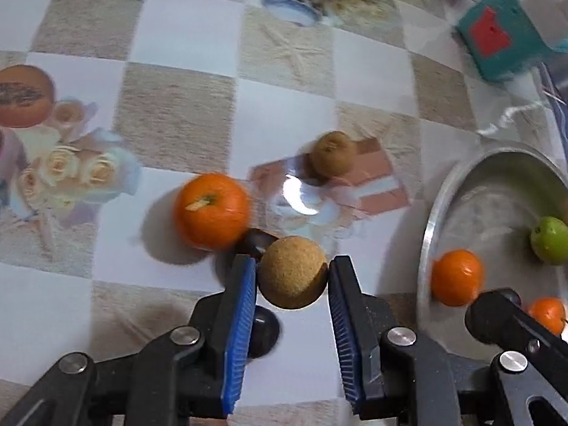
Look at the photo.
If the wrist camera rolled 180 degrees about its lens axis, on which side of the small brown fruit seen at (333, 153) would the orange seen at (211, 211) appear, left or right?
Right.
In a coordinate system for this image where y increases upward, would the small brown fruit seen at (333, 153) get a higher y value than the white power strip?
No.
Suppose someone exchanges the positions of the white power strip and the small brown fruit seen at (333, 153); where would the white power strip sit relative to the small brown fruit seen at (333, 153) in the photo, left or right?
Left.
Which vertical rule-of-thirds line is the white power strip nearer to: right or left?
Right.
